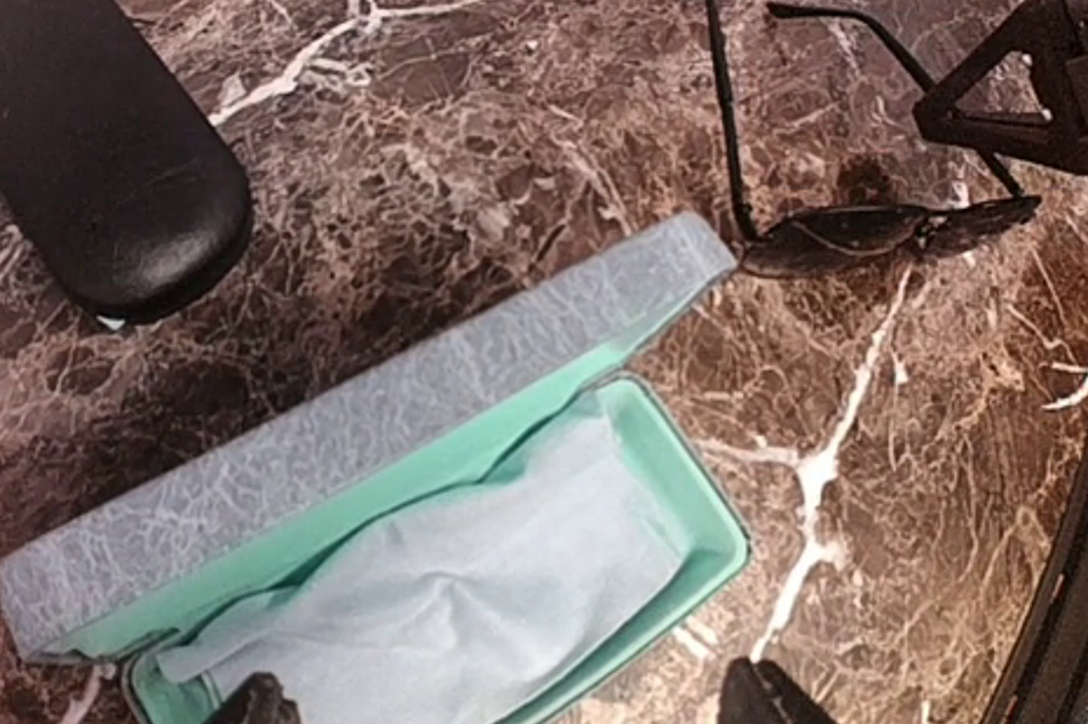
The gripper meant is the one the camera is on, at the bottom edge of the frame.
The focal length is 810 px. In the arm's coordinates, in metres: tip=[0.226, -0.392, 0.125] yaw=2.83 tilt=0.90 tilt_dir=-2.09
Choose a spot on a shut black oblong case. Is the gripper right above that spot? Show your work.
Shut black oblong case: at (71, 115)
Spot straight below the gripper: (407, 680)
Gap right in the picture: about -0.102 m
Gap up in the picture: about 0.136 m
Picture right, in the arm's axes = (cos(yaw), sin(yaw)) = (cos(2.83), sin(2.83)) = (-0.952, 0.307)
Picture up, in the arm's axes = (-sin(yaw), cos(yaw)) = (-0.307, -0.952)
Move = gap right * picture right + gap up * picture up = -0.102 * (-0.952, 0.307) + 0.136 * (-0.307, -0.952) = (0.055, -0.161) m
Target = tip + move = (0.226, -0.392) + (0.055, -0.161) = (0.281, -0.553) m
Distance to move = sqrt(0.055^2 + (-0.161)^2) = 0.170 m
Lined up (within 0.02 m)? 0.170 >= 0.02, so no
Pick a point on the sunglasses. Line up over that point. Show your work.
Sunglasses: at (868, 235)
Spot straight below the gripper: (407, 680)
Gap right in the picture: about 0.155 m
Gap up in the picture: about 0.137 m
Picture right, in the arm's axes = (cos(yaw), sin(yaw)) = (cos(2.83), sin(2.83)) = (-0.952, 0.307)
Picture up, in the arm's axes = (-sin(yaw), cos(yaw)) = (-0.307, -0.952)
Move = gap right * picture right + gap up * picture up = 0.155 * (-0.952, 0.307) + 0.137 * (-0.307, -0.952) = (-0.190, -0.083) m
Target = tip + move = (0.226, -0.392) + (-0.190, -0.083) = (0.036, -0.475) m
Distance to move = sqrt((-0.190)^2 + (-0.083)^2) = 0.207 m
Already lined up (within 0.02 m)? 0.207 >= 0.02, so no
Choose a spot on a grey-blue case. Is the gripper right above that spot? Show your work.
Grey-blue case: at (352, 432)
Spot straight below the gripper: (407, 680)
Gap right in the picture: about -0.019 m
Gap up in the picture: about 0.043 m
Picture right, in the arm's axes = (cos(yaw), sin(yaw)) = (cos(2.83), sin(2.83)) = (-0.952, 0.307)
Picture up, in the arm's axes = (-sin(yaw), cos(yaw)) = (-0.307, -0.952)
Move = gap right * picture right + gap up * picture up = -0.019 * (-0.952, 0.307) + 0.043 * (-0.307, -0.952) = (0.005, -0.047) m
Target = tip + move = (0.226, -0.392) + (0.005, -0.047) = (0.231, -0.439) m
Distance to move = sqrt(0.005^2 + (-0.047)^2) = 0.047 m
Lined up (within 0.02 m)? 0.047 >= 0.02, so no
